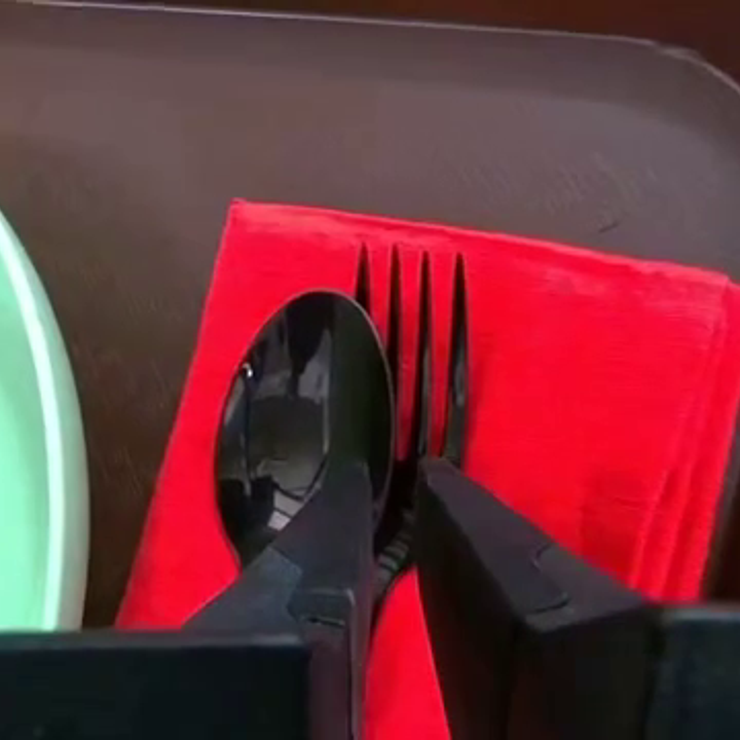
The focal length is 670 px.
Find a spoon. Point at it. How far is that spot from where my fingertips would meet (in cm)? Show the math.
Where the fingertips would meet: at (386, 485), depth ≈ 10.9 cm
Spoon: at (309, 401), depth ≈ 13.3 cm
Forward = object depth − fingertip depth = 13.3 − 10.9 = 2.4 cm
Right of the fingertips ≈ -1.3 cm
Down from the fingertips ≈ -1.2 cm
Total distance = √(forward² + right² + down²) = √(2.4² + (-1.3)² + (-1.2)²) = 3.0 cm
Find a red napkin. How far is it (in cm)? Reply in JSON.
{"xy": [611, 340], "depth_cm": 12.5}
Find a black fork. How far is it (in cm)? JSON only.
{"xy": [391, 527], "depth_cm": 13.0}
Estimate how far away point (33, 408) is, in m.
0.172
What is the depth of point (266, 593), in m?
0.063
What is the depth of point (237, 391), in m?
0.141
